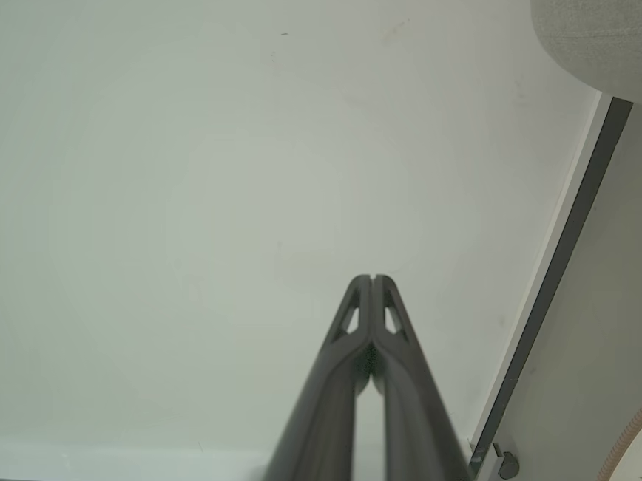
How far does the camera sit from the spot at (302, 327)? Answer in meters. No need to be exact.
0.83 m
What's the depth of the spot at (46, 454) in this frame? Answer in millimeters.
1120 mm
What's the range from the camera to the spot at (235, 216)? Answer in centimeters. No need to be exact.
72 cm
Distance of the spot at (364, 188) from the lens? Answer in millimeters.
669 mm
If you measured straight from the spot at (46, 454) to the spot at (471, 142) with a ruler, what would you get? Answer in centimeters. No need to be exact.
143 cm
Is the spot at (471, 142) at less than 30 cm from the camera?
no
